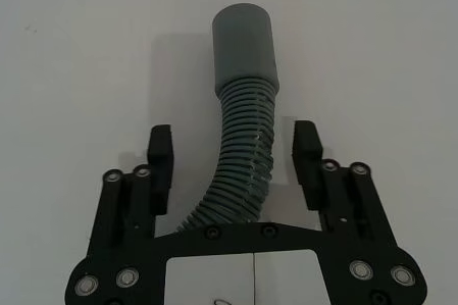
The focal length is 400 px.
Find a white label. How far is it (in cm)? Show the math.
Position in the image: (251, 298)
Opposite edges: (164, 297), (327, 297)
Size in the image = 327 - 164 = 163 px
Actual size ≈ 4.1 cm
Depth = focal length * actual size / size in the image = 400 * 4.1 / 163 = 10.1 cm
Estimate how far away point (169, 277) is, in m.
0.106
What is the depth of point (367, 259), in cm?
10.9
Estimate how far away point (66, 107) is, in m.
0.205
